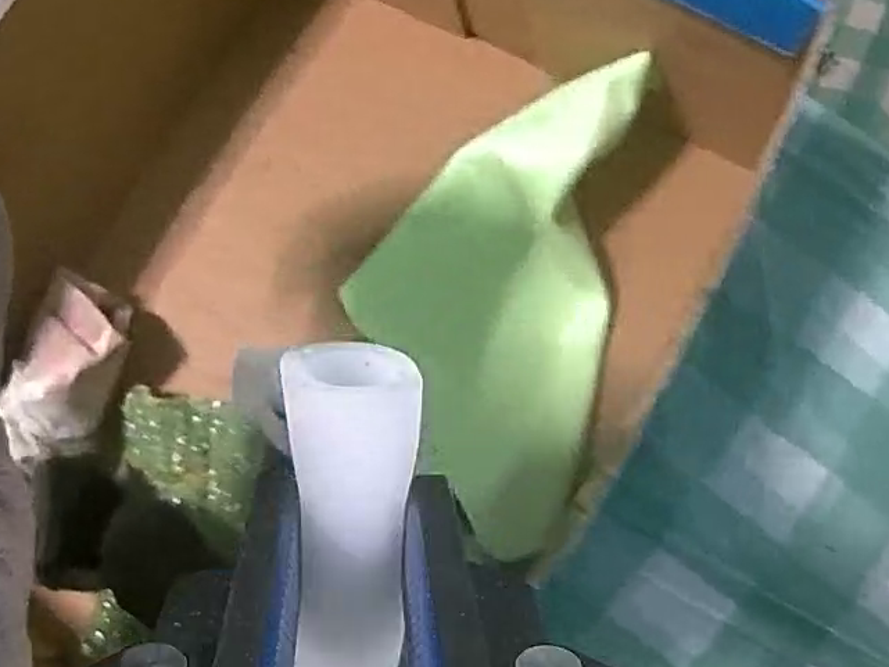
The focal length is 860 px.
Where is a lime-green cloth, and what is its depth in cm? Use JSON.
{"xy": [491, 289], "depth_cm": 28.5}
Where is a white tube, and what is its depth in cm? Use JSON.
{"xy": [352, 395], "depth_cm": 11.2}
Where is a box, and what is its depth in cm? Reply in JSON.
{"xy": [260, 32], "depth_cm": 35.2}
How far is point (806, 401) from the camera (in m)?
0.260
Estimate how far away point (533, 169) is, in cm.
27.3
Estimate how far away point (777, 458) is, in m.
0.259
